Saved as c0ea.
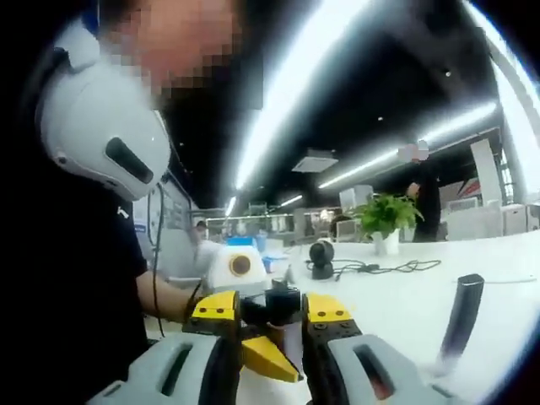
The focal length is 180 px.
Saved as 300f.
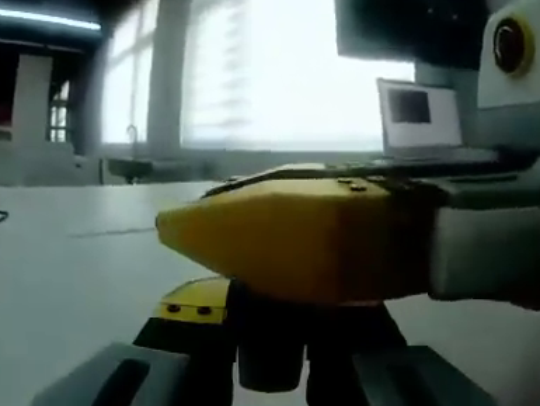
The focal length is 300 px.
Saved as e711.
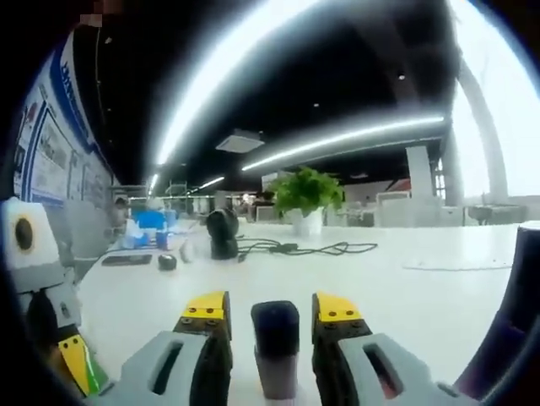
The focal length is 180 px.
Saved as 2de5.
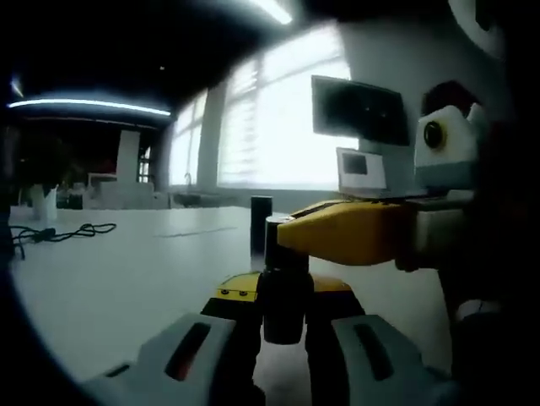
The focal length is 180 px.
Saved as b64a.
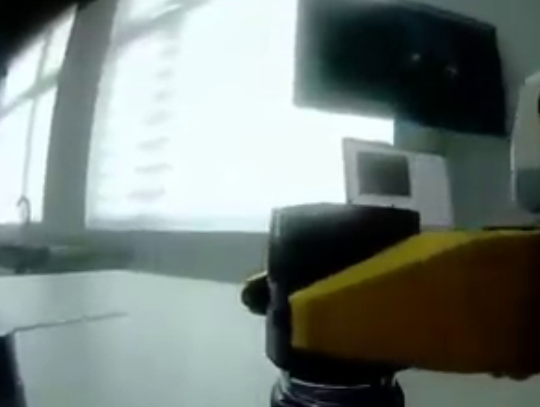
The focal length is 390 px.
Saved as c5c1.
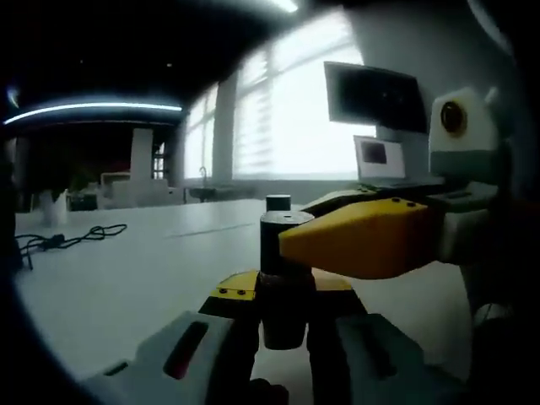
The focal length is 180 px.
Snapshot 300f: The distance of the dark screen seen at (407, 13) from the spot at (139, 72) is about 2.66 m.
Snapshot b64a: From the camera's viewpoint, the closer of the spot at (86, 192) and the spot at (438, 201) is the spot at (438, 201).
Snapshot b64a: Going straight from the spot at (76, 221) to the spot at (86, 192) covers 0.19 m.
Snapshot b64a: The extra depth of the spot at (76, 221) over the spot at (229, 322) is 1.62 m.
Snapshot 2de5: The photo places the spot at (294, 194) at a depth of 1.48 m.
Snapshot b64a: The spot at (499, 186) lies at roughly 1.01 m from the camera.
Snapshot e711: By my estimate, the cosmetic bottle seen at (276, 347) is 0.07 m from the camera.
